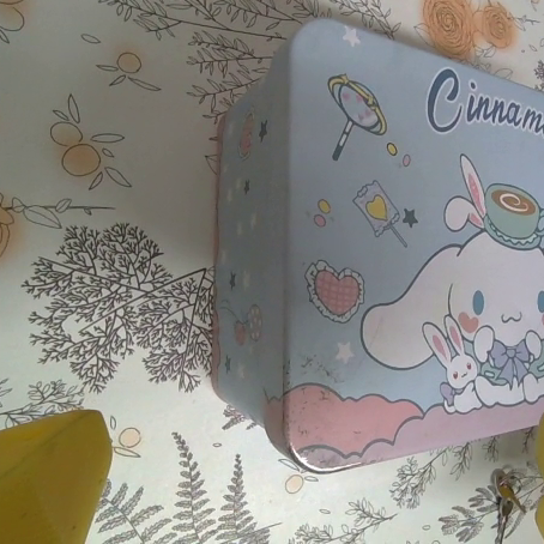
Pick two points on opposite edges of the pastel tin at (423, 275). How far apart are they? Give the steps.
Physical span ≈ 12.6 cm
Edge pixels: (423, 52), (423, 449)
Apparent span = 449 - 52 = 397 px
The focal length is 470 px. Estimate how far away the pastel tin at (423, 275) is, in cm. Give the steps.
Distance from the camera = focal length * physical span / apparent span = 470 * 12.6 / 397 = 14.9 cm
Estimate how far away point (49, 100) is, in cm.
16.2
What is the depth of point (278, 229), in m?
0.129
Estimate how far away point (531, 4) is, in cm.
30.6
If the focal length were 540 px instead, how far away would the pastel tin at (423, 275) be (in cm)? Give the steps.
Distance from the camera = focal length * physical span / apparent span = 540 * 12.6 / 397 = 17.1 cm
